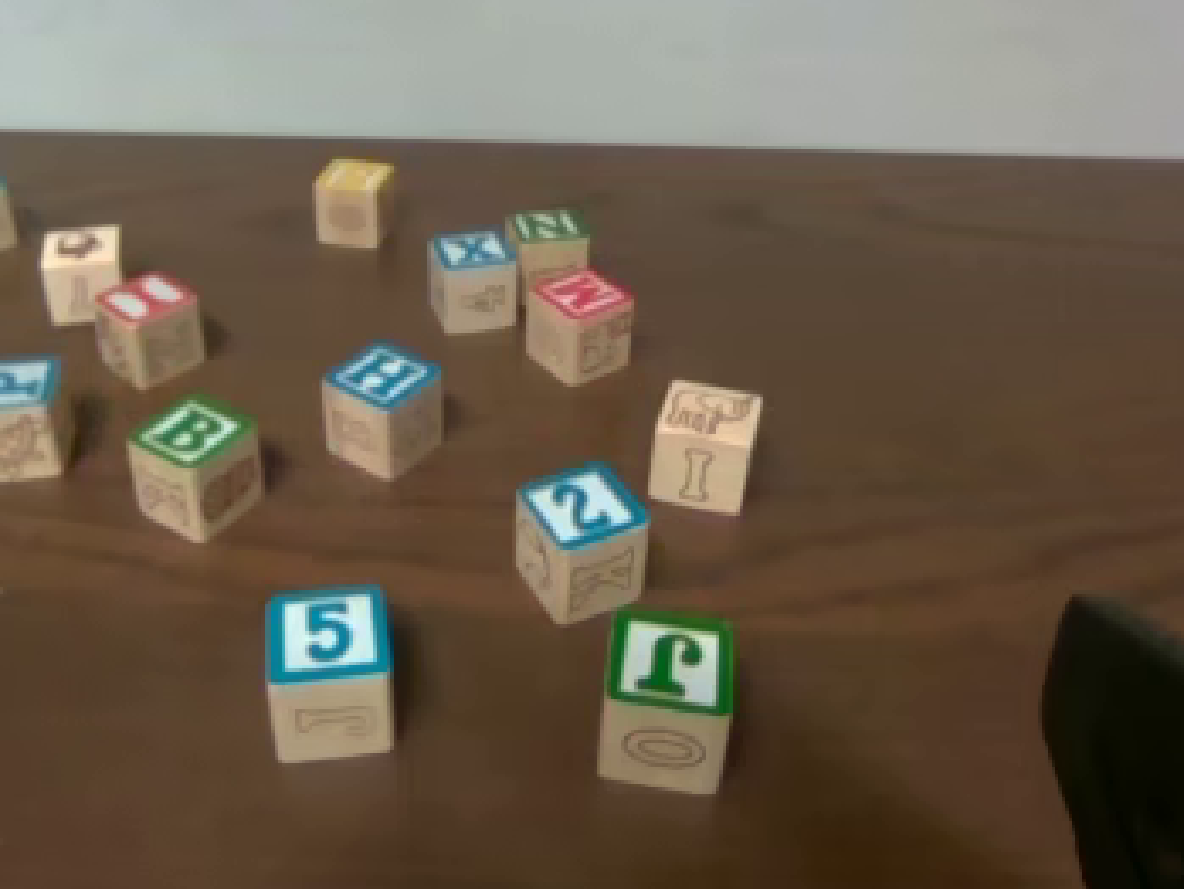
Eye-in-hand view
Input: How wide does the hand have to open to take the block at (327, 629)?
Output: 29 millimetres.
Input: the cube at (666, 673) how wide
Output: 30 millimetres.
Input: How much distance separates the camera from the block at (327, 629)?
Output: 277 millimetres.
